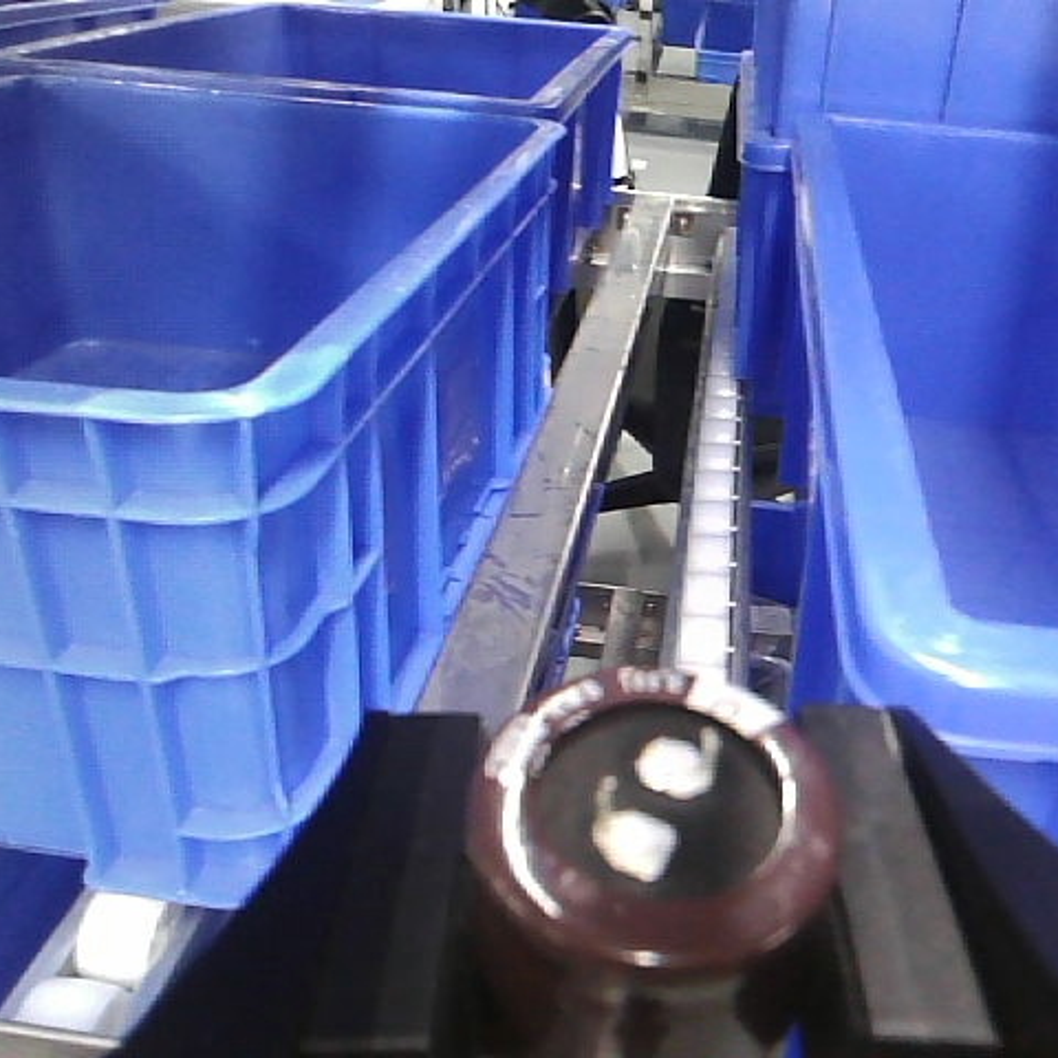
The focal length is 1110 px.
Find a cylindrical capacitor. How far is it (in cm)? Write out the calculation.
Location: (657, 821)
Opposite edges: (472, 862), (834, 862)
Size in pixels = 834 − 472 = 362 px
Actual size ≈ 2.6 cm
Depth = focal length × actual size / size in pixels = 1110 × 2.6 / 362 = 8.0 cm
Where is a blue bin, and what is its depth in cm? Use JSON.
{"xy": [241, 362], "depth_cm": 67.1}
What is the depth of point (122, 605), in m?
0.264
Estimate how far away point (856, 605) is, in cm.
19.4
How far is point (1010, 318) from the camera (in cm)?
60.8
